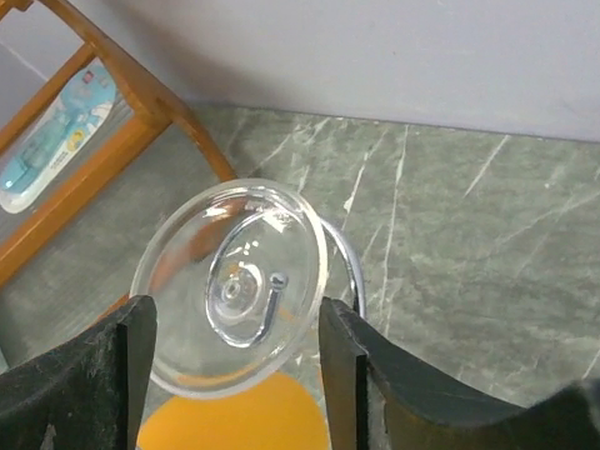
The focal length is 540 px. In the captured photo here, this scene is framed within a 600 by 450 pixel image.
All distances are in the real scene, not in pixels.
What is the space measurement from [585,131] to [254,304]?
1.301ft

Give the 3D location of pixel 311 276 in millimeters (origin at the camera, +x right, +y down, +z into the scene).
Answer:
(3, 15, 159)

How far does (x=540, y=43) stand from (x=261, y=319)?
31.8 centimetres

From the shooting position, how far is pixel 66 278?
65.3cm

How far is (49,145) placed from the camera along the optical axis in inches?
19.60

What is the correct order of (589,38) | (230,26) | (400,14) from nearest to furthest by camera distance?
(589,38), (400,14), (230,26)

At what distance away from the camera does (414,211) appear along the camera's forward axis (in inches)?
19.88

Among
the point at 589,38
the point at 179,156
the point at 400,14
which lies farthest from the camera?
the point at 179,156

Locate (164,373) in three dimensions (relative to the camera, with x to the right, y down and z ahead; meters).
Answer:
(-0.042, 0.046, 0.164)

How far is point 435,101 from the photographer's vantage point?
0.493 m

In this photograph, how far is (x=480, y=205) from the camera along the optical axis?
48.2 cm

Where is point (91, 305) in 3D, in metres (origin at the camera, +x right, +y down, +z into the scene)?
(-0.248, 0.096, 0.624)

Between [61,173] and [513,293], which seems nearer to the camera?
[513,293]

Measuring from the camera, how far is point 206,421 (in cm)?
27.4

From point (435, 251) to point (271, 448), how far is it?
0.262m

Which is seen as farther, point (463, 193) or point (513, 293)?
point (463, 193)

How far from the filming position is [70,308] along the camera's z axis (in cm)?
63.7

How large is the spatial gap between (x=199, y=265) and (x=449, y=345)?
0.334 metres

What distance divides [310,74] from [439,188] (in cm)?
16.0

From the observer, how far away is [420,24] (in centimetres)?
40.3

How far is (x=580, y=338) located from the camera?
421mm

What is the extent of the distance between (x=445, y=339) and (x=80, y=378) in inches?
16.02

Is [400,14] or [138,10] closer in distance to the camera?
[400,14]
